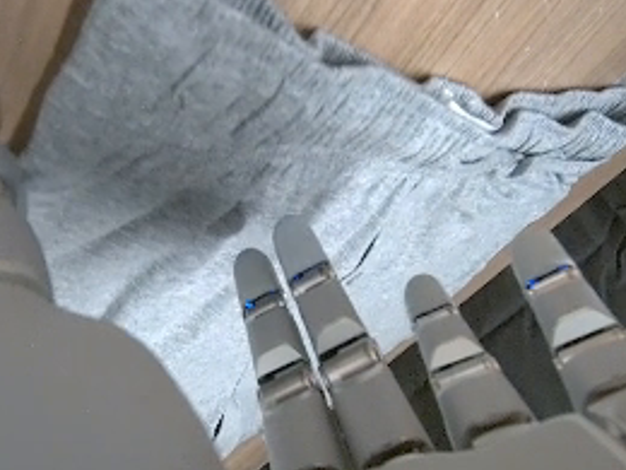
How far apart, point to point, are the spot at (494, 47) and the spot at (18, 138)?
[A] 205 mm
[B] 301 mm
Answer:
A
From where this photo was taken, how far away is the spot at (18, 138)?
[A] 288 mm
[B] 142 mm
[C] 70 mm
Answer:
B
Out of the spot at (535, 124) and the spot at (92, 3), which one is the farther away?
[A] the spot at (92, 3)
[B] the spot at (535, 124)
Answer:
B
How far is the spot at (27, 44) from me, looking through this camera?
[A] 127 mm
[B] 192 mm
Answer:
A
